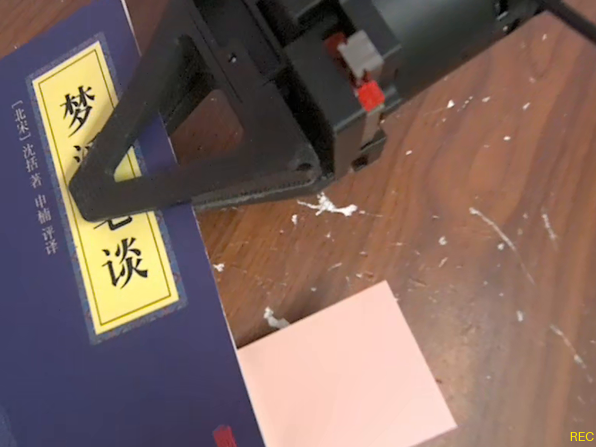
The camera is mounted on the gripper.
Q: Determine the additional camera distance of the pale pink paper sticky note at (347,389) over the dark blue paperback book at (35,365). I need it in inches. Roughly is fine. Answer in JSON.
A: {"answer_in": 2}
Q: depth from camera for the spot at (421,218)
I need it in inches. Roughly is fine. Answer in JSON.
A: {"answer_in": 10}
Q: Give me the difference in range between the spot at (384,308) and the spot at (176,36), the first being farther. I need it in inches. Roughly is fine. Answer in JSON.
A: {"answer_in": 2}
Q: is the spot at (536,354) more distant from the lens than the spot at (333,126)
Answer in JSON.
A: {"answer": true}
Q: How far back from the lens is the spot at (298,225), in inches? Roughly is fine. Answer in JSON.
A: {"answer_in": 9}
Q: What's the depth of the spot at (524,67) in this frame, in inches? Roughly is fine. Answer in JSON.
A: {"answer_in": 11}
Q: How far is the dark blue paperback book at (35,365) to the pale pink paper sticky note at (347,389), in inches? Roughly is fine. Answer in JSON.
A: {"answer_in": 4}
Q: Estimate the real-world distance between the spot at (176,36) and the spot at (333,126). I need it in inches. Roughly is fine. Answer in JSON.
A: {"answer_in": 2}
